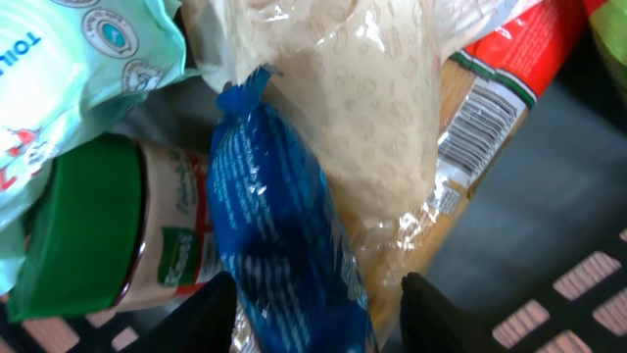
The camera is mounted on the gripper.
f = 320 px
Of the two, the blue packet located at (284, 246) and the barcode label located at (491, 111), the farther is the barcode label.
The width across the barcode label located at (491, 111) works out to 0.9 inches.
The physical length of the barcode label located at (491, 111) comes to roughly 1.8 inches.
